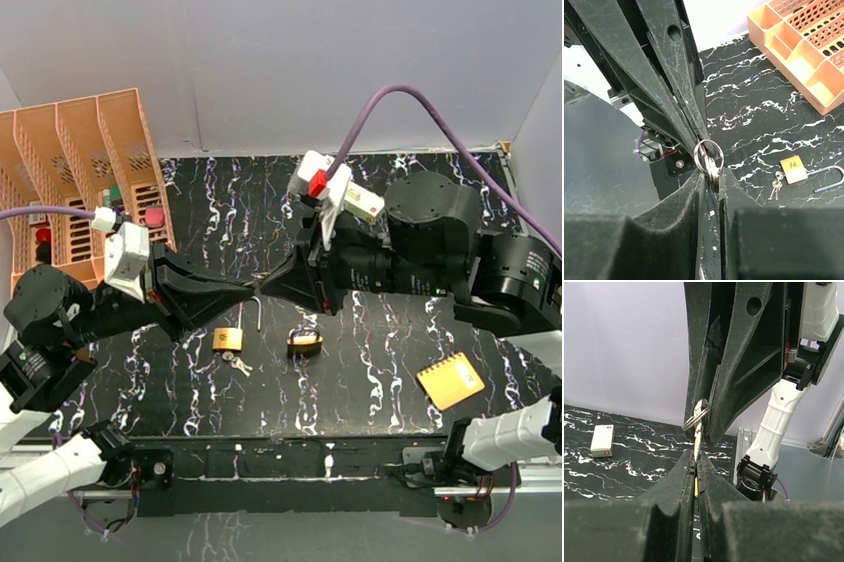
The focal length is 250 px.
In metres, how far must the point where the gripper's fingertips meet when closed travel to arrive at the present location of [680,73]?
0.06

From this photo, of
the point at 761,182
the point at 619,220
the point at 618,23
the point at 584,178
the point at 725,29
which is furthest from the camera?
the point at 725,29

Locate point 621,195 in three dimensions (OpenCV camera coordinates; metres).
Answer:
(-0.204, 0.138, 0.649)

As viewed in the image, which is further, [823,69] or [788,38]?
[788,38]

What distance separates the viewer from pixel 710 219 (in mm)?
574

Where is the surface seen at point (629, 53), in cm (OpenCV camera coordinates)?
(-4.2, -4.9, 14.7)

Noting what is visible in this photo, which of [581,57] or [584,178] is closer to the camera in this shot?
[581,57]

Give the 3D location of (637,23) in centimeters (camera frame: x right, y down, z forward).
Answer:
(-3.8, -6.8, 15.2)

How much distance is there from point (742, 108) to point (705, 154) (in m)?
0.53

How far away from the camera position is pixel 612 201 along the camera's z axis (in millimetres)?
648

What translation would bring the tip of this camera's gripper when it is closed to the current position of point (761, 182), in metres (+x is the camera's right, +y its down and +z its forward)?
(0.129, 0.080, 0.427)

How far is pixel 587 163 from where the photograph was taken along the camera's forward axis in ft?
2.33

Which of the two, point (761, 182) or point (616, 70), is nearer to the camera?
point (616, 70)

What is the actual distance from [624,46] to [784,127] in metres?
0.53

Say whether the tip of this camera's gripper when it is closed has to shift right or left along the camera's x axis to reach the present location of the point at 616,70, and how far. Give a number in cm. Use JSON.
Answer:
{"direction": "left", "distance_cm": 6.1}

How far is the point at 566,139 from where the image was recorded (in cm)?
75.9

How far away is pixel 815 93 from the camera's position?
62.5 cm

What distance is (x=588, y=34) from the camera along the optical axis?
161 mm

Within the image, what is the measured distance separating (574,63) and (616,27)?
38.6 centimetres

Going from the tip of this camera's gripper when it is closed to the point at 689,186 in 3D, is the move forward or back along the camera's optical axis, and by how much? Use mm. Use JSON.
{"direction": "back", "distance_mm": 40}

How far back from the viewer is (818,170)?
1.824 feet

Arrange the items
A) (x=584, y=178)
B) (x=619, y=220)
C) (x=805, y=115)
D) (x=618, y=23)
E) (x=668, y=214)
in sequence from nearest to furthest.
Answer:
(x=619, y=220) → (x=668, y=214) → (x=618, y=23) → (x=805, y=115) → (x=584, y=178)

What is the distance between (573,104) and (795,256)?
0.89 metres

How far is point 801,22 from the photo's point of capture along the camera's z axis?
2.253ft

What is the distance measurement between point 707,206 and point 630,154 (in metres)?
0.25

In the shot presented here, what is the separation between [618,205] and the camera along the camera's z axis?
640 mm

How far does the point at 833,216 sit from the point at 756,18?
0.74 metres
